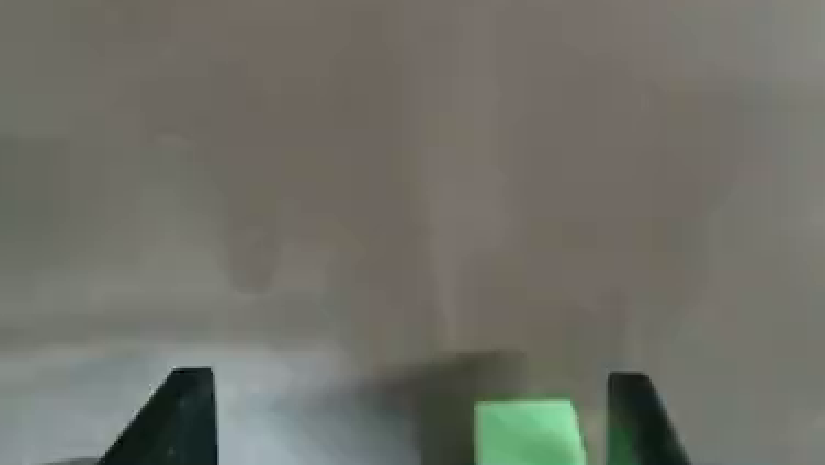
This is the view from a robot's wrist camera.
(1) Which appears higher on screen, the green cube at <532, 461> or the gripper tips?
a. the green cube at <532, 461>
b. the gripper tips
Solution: b
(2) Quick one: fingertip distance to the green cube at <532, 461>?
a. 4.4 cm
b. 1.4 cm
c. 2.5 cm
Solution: c
